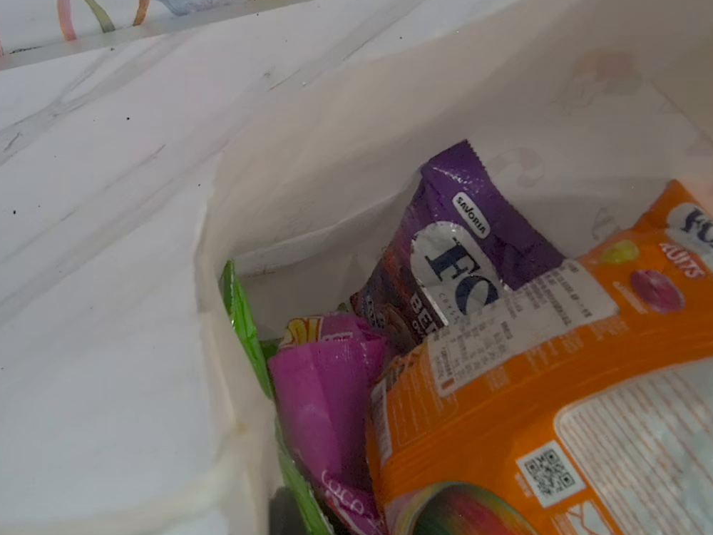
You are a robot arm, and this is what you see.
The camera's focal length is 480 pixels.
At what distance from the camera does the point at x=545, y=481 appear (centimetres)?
14.5
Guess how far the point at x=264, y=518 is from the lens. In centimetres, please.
8.3
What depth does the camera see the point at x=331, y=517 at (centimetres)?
18.7
